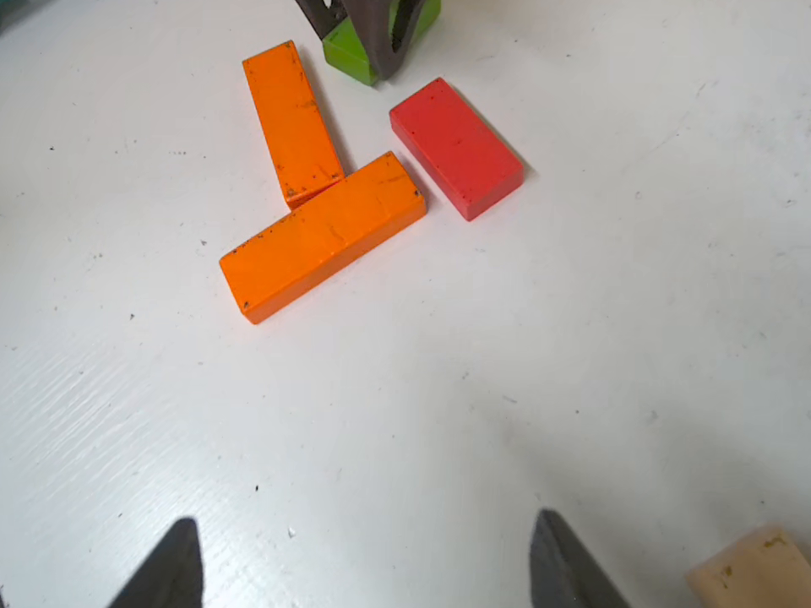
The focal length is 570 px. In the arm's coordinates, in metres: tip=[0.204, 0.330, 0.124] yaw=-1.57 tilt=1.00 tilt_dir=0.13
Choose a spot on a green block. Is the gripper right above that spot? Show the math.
Green block: at (334, 39)
Going straight down, the gripper lands at: (419, 568)
Offset right in the picture: about -0.028 m
Offset up in the picture: about 0.214 m
Picture right, in the arm's axes = (cos(yaw), sin(yaw)) = (cos(-1.57), sin(-1.57)) = (0.001, -1.000)
Picture up, in the arm's axes = (-sin(yaw), cos(yaw)) = (1.000, 0.001)
Move = offset right * picture right + offset up * picture up = -0.028 * (0.001, -1.000) + 0.214 * (1.000, 0.001) = (0.214, 0.028) m
Goal = tip + move = (0.204, 0.330) + (0.214, 0.028) = (0.418, 0.358) m
Length of the move = sqrt(0.214^2 + 0.028^2) = 0.216 m
Lined up (within 0.02 m)? 0.216 >= 0.02, so no
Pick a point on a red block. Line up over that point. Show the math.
Red block: at (442, 130)
Going straight down, the gripper lands at: (419, 568)
Offset right in the picture: about 0.020 m
Offset up in the picture: about 0.158 m
Picture right, in the arm's axes = (cos(yaw), sin(yaw)) = (cos(-1.57), sin(-1.57)) = (0.001, -1.000)
Picture up, in the arm's axes = (-sin(yaw), cos(yaw)) = (1.000, 0.001)
Move = offset right * picture right + offset up * picture up = 0.020 * (0.001, -1.000) + 0.158 * (1.000, 0.001) = (0.158, -0.020) m
Goal = tip + move = (0.204, 0.330) + (0.158, -0.020) = (0.362, 0.310) m
Length of the move = sqrt(0.158^2 + (-0.020)^2) = 0.159 m
Lined up before moving (within 0.02 m)? 0.159 >= 0.02, so no
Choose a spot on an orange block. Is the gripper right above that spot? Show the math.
Orange block: at (346, 222)
Going straight down, the gripper lands at: (419, 568)
Offset right in the picture: about -0.023 m
Offset up in the picture: about 0.120 m
Picture right, in the arm's axes = (cos(yaw), sin(yaw)) = (cos(-1.57), sin(-1.57)) = (0.001, -1.000)
Picture up, in the arm's axes = (-sin(yaw), cos(yaw)) = (1.000, 0.001)
Move = offset right * picture right + offset up * picture up = -0.023 * (0.001, -1.000) + 0.120 * (1.000, 0.001) = (0.120, 0.023) m
Goal = tip + move = (0.204, 0.330) + (0.120, 0.023) = (0.324, 0.353) m
Length of the move = sqrt(0.120^2 + 0.023^2) = 0.122 m
Lined up (within 0.02 m)? 0.122 >= 0.02, so no
